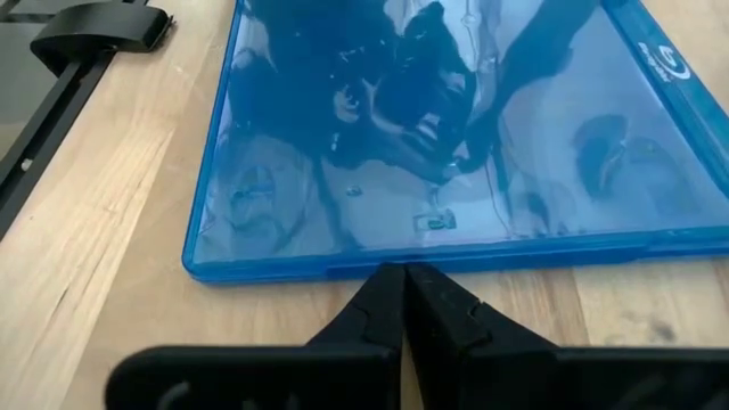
Operator: Give the range difference of the spot at pixel (x=196, y=341) relative to the spot at pixel (x=393, y=326). In metres, please.
Robot: 0.036
Operator: Estimate the distance between the camera and the spot at pixel (x=481, y=265). In metres, please.
Robot: 0.109
Operator: What's the depth to the spot at pixel (x=443, y=346)? In metres, please.
Robot: 0.069
